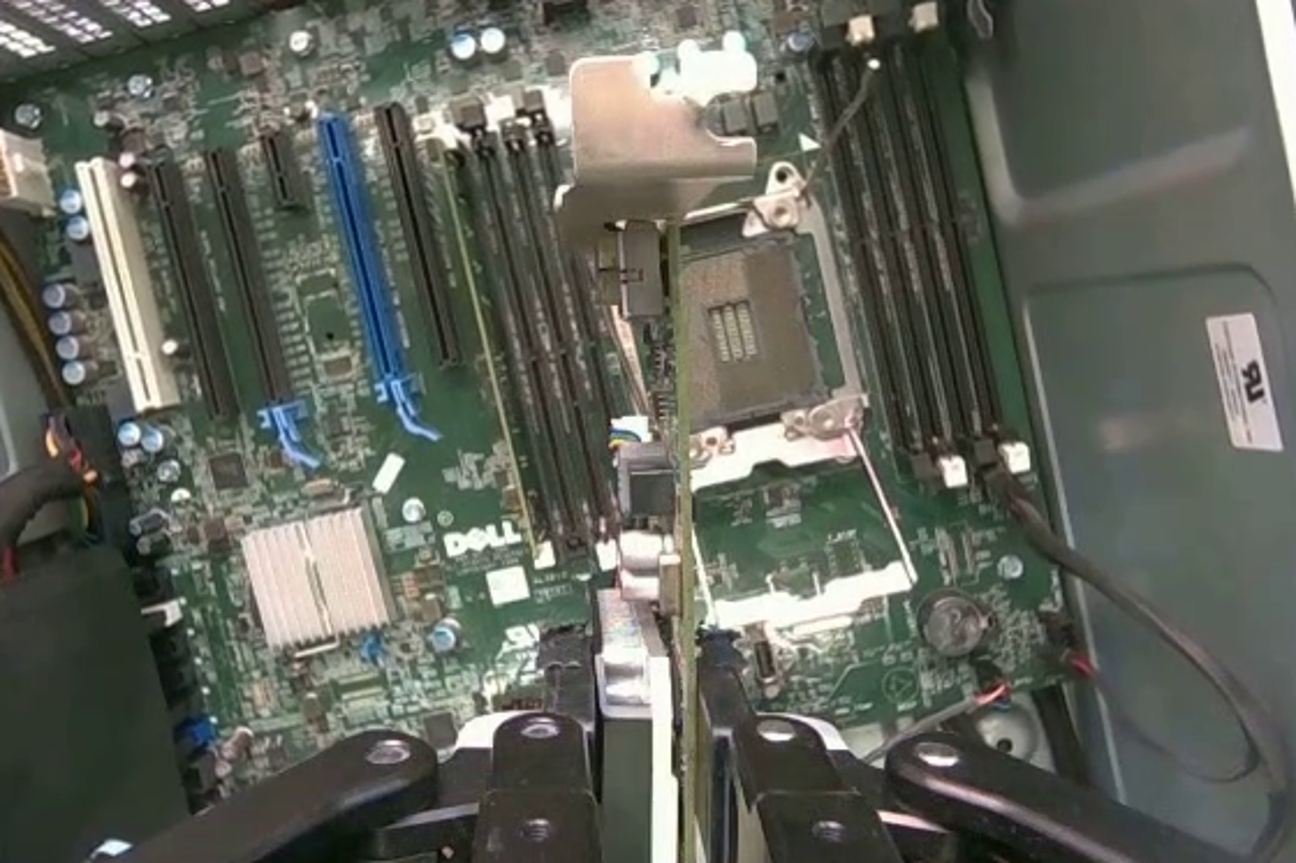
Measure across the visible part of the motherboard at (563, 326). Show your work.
Real size ≈ 30.4 cm
Edges: (119, 429), (989, 229)
Size in pixels = √((989 − 119)² + (429 − 229)²) = 893 px
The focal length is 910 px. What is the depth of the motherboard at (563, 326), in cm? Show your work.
Depth = focal length × real size ÷ size in pixels = 910 × 30.4 ÷ 893 = 31.0 cm
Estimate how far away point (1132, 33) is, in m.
0.211
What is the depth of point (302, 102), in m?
0.311
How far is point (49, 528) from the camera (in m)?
0.281
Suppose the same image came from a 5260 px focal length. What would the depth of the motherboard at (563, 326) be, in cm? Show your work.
Depth = focal length × real size ÷ size in pixels = 5260 × 30.4 ÷ 893 = 179.1 cm
